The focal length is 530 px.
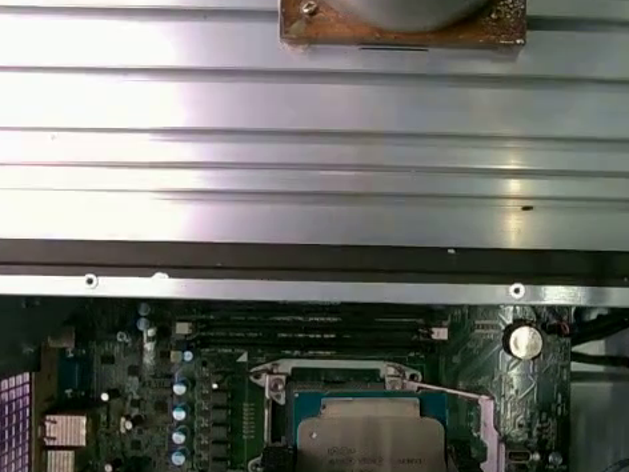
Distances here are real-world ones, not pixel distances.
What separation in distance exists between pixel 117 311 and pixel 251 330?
0.082m

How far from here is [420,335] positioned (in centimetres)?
31.2

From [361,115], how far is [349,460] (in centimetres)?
24.7

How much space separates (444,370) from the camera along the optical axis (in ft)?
1.031

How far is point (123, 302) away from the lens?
0.324 metres

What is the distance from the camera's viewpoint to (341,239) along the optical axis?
34.4 cm

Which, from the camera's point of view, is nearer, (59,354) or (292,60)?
(59,354)

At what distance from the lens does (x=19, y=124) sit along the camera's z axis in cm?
35.4

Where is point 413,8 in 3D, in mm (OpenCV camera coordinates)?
(59, -133, 313)

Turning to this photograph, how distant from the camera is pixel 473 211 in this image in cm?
34.3

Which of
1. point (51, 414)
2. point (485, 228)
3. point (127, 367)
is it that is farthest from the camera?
point (485, 228)

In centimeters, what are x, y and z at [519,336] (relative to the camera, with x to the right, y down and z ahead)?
(12.3, 6.0, 30.9)

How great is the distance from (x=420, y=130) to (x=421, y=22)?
65 millimetres

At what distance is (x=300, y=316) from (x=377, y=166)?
0.110 metres

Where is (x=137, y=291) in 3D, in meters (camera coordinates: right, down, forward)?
(-0.057, 0.018, 0.173)

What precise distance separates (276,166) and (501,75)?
160 millimetres

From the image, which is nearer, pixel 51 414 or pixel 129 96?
pixel 51 414

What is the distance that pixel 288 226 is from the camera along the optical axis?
0.345 m

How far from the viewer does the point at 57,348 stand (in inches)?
12.10

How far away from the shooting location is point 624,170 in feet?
1.119

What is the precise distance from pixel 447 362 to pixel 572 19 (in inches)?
9.45

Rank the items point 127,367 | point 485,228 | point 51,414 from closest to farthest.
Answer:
point 51,414
point 127,367
point 485,228

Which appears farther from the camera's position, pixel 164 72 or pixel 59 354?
pixel 164 72
